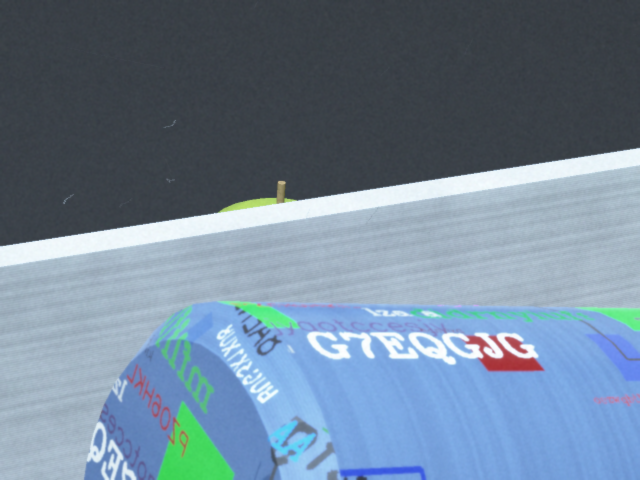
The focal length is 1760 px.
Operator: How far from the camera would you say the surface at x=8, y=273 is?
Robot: 38.9cm
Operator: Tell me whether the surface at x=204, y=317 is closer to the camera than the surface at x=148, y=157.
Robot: yes
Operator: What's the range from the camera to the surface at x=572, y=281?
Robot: 47.0cm
